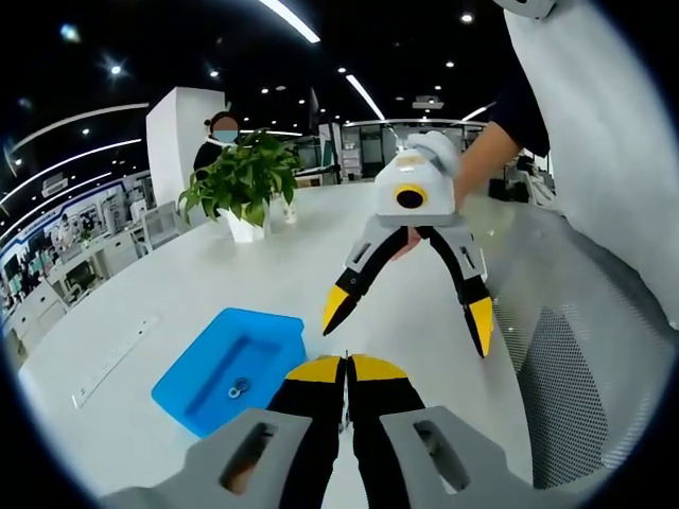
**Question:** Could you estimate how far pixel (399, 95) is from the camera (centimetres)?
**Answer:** 410.2cm.

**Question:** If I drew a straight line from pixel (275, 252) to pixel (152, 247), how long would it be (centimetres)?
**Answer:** 216.3cm.

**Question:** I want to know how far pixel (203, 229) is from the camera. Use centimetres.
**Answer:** 96.2cm.

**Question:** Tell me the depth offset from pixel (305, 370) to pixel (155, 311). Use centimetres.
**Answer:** 25.4cm.

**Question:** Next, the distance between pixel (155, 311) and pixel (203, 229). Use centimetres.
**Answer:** 73.2cm.

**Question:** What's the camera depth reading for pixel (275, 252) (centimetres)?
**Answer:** 56.5cm.

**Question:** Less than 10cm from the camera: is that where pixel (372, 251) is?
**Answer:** No.

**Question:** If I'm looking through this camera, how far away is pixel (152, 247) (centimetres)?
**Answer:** 171.4cm.

